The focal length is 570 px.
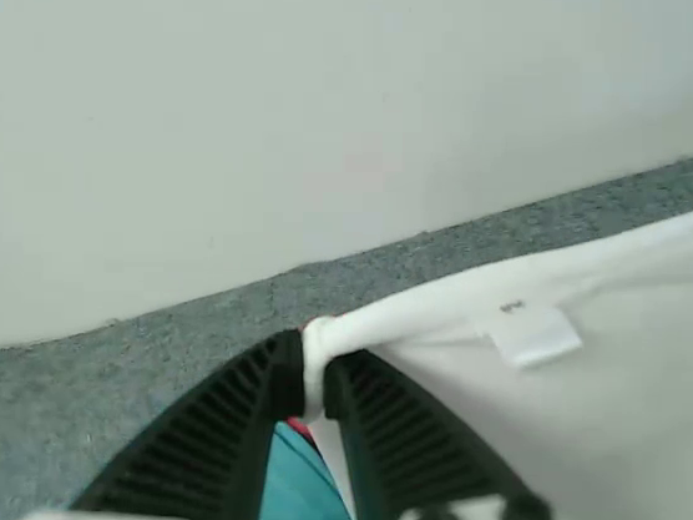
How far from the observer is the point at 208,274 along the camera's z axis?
0.419 metres

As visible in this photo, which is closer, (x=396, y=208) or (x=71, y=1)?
(x=71, y=1)

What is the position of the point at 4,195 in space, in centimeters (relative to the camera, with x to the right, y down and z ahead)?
(-20.4, -3.9, 33.4)

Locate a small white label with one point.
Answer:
(530, 333)

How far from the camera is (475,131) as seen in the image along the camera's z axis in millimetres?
354

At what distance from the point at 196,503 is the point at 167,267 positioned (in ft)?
1.129

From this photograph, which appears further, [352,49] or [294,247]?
[294,247]

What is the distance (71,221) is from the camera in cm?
35.9

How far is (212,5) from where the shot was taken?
26.5 cm

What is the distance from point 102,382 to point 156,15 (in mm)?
260

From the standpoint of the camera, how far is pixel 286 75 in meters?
0.301

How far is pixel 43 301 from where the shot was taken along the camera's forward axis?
0.418 meters

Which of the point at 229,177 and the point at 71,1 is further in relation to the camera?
the point at 229,177

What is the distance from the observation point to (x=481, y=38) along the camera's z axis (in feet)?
0.997

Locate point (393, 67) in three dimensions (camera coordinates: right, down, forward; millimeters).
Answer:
(25, -105, 309)

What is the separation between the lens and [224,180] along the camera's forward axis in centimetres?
35.1

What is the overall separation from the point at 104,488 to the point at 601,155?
1.244 ft

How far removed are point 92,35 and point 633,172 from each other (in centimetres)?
34.9
